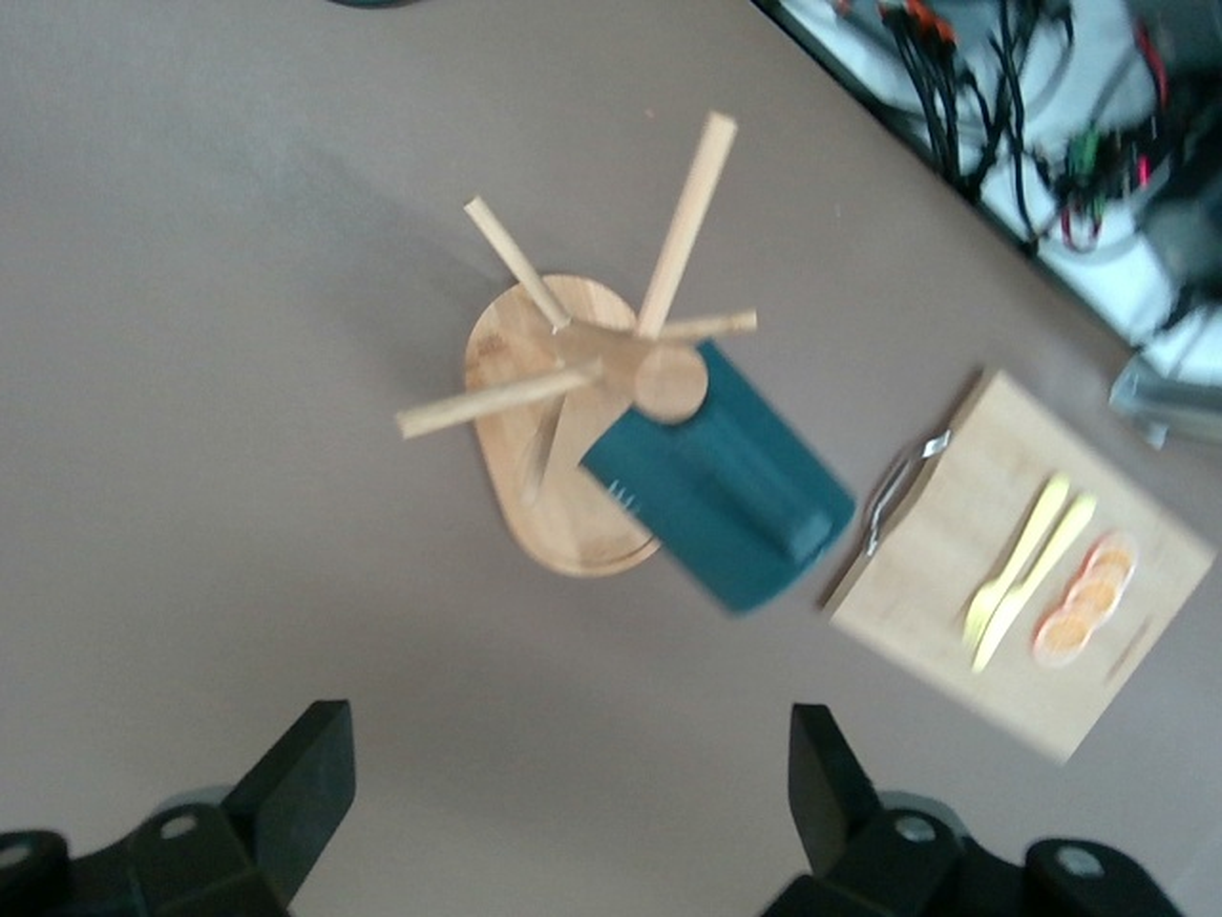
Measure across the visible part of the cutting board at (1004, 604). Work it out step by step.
Physical size ≈ 24.4 cm
Edge pixels: (945, 691), (1103, 459)
Size in the image = √((1103 − 945)² + (691 − 459)²) = 281 px
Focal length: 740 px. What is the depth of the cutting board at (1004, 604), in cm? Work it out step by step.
Distance from the camera = focal length × physical size / size in the image = 740 × 24.4 / 281 = 64.3 cm
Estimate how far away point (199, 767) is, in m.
0.519
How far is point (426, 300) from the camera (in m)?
0.484
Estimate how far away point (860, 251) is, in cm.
55.0
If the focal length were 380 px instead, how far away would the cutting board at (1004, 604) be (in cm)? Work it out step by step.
Distance from the camera = focal length × physical size / size in the image = 380 × 24.4 / 281 = 33.0 cm
